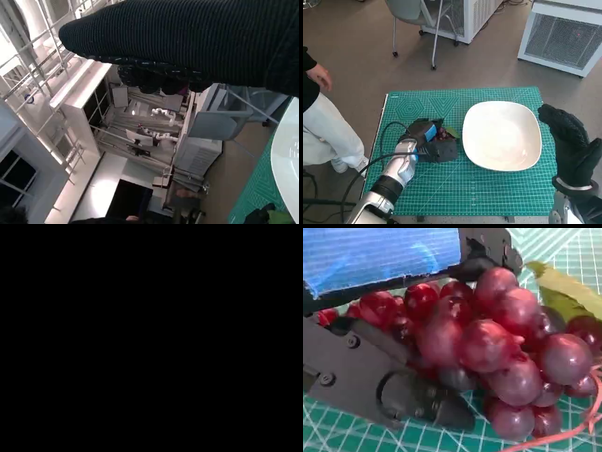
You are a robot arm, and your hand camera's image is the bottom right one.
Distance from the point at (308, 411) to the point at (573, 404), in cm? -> 13.8 cm
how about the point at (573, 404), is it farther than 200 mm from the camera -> no
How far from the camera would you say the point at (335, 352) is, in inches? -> 3.1 in
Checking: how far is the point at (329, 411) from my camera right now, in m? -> 0.153 m
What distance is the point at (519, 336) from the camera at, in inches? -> 3.7 in
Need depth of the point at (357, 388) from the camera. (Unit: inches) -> 3.3 in
